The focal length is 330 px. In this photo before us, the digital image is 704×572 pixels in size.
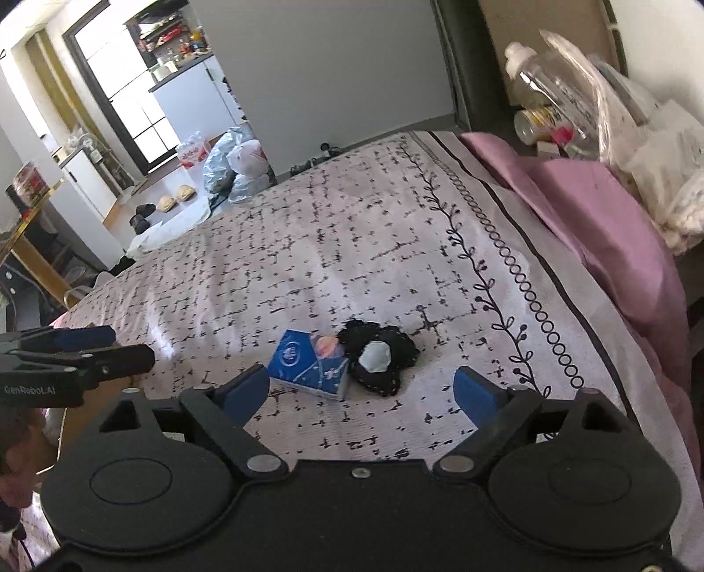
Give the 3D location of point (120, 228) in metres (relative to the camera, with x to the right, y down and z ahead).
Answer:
(-1.837, -0.485, 2.000)

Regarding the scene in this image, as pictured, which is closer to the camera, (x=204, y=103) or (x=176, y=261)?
(x=176, y=261)

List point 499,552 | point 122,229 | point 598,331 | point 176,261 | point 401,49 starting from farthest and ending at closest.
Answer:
point 122,229 → point 401,49 → point 176,261 → point 598,331 → point 499,552

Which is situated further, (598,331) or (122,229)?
(122,229)

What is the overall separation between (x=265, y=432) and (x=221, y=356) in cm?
11.9

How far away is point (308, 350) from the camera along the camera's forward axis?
28.4cm

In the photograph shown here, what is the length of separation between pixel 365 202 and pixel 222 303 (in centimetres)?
22.2

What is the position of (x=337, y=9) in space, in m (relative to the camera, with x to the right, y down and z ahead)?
(-0.090, -1.132, 0.955)

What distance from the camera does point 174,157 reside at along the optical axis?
8.652ft

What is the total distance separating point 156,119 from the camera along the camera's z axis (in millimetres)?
2346

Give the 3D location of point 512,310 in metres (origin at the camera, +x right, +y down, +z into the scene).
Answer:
(0.129, 0.016, 0.257)

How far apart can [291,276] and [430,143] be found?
29.9 cm

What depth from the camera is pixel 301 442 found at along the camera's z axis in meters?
0.251

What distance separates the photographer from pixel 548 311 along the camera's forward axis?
0.787 ft

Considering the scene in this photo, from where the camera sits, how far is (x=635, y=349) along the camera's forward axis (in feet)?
0.621

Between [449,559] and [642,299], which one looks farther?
[642,299]

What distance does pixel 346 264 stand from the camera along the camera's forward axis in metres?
0.359

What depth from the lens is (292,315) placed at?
347 mm

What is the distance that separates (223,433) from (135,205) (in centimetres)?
294.3

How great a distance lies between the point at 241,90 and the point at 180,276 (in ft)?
3.506

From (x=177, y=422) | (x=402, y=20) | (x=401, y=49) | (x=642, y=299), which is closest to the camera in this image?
(x=177, y=422)

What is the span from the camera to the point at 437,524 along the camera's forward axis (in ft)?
0.136

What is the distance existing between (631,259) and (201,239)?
0.607 metres
